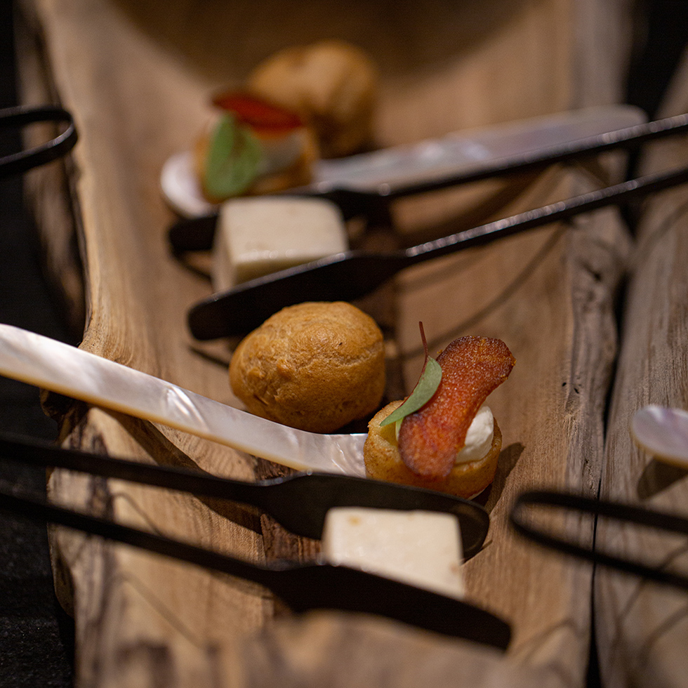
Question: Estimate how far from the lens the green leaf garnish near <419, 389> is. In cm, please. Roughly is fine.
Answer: The camera is 23 cm from the green leaf garnish near <419, 389>.

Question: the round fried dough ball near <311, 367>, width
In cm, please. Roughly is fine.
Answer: Best guess: 4 cm.

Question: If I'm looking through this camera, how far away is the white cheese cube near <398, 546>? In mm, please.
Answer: 213 mm.

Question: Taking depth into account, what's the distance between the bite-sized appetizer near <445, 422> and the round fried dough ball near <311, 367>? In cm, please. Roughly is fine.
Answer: They're about 4 cm apart.

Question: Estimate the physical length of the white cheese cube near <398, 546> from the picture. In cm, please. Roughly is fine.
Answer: Estimated 3 cm.

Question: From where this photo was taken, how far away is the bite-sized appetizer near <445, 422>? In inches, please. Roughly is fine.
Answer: Looks like 9 in.

